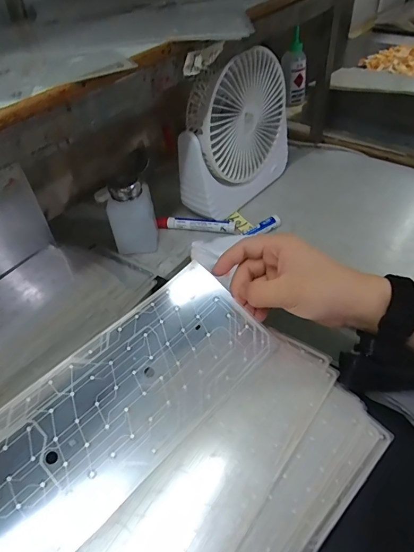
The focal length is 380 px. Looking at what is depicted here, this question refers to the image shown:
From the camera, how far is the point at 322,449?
0.30 metres

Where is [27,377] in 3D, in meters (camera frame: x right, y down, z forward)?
(-0.175, 0.099, 0.369)

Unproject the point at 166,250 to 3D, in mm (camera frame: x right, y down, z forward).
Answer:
(-56, -36, 524)

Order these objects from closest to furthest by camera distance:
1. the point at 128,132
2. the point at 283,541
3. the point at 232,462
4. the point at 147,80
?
the point at 283,541 < the point at 232,462 < the point at 147,80 < the point at 128,132

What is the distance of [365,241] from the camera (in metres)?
0.51

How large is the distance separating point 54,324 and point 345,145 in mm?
594

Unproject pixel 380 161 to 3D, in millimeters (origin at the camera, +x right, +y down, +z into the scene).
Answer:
(299, -198, 649)

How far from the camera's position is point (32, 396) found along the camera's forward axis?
0.953 ft

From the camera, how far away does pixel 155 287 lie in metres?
0.46

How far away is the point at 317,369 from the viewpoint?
1.111 ft

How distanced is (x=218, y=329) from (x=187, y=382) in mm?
55

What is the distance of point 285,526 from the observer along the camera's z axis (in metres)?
0.26

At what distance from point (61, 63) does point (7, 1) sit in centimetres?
26.8

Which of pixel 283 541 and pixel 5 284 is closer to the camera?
pixel 283 541

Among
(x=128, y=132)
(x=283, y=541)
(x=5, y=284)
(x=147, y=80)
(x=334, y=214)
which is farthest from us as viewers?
(x=128, y=132)

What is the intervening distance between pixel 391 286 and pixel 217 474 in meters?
0.21

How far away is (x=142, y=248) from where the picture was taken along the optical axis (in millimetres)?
511

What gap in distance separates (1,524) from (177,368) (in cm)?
16.1

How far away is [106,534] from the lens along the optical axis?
0.26 metres

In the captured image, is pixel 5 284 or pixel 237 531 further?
pixel 5 284

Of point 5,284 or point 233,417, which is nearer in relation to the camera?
point 233,417

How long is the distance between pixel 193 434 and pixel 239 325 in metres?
0.10

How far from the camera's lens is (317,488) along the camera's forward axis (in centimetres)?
28.0
